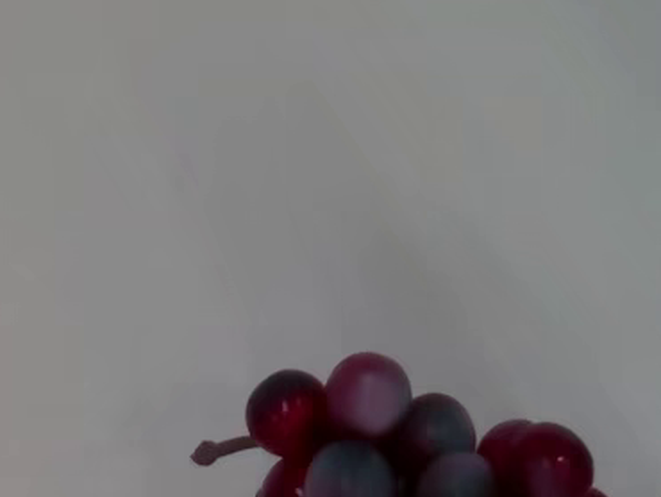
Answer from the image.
Is point [317, 387] more remote from the camera than point [345, 172]? True or false? False
How much more depth does point [329, 124] have than point [351, 404]? 5.1 inches
please estimate depth for point [527, 81] 13.5 inches
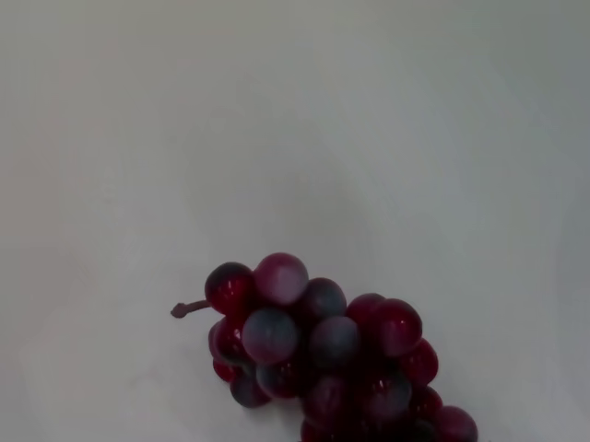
Is point [300, 54] more remote from the camera than point [574, 283]? True or false? True
How much more depth does point [298, 138] have than point [478, 400]? 2.7 inches
please estimate depth for point [118, 168] 12.0 inches
